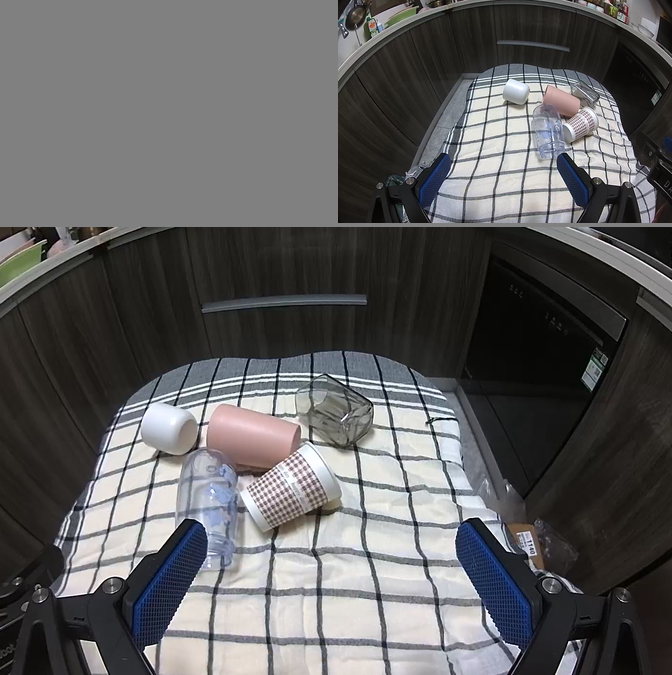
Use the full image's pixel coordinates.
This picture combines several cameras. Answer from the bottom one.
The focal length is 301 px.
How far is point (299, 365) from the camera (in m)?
0.544
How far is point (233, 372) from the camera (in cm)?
53.4
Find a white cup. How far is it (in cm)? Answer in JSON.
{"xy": [170, 427], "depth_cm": 35.7}
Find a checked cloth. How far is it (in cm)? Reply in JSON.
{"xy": [328, 613], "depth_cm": 25.5}
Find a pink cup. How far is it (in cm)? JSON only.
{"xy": [252, 441], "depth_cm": 34.1}
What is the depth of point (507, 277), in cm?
68.3
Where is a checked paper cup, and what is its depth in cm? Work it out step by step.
Pixel: (290, 493)
Opposite edges: (252, 518), (328, 465)
Apparent span = √((328 − 252)² + (518 − 465)²) = 93 px
True span ≈ 9.4 cm
Depth = focal length × true span / apparent span = 301 × 9.4 / 93 = 30.4 cm
